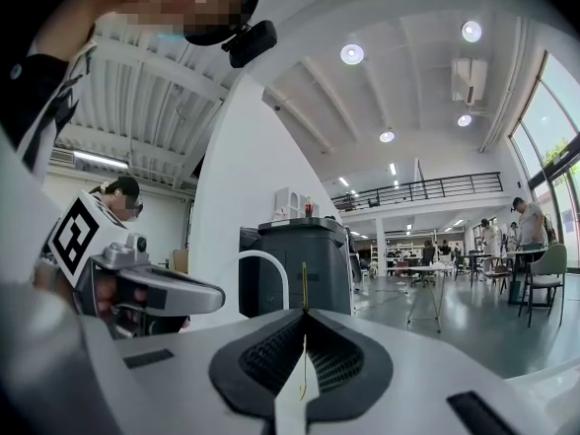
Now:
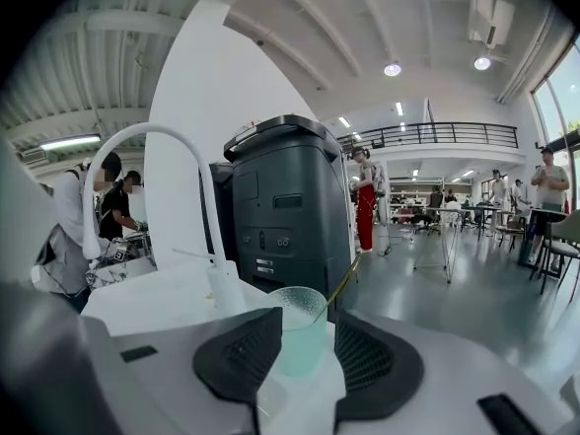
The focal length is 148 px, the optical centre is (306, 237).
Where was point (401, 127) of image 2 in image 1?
[395, 187]
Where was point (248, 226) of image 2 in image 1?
[272, 289]
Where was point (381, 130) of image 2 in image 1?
[376, 190]
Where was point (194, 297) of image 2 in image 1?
hidden
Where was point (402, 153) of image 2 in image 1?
[396, 210]
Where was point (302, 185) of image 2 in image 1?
[319, 266]
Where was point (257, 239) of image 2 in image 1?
[280, 300]
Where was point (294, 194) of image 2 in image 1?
[313, 272]
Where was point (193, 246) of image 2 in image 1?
[229, 302]
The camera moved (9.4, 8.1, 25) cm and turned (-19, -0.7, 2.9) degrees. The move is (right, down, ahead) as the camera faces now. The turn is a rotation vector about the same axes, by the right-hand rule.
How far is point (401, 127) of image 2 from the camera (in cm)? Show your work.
Match in image 1: (395, 187)
Lens distortion: too large to triangulate
Depth by eye: about 390.4 cm
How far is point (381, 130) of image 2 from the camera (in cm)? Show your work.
Match in image 1: (376, 190)
Lens distortion: too large to triangulate
Depth by eye: about 426.4 cm
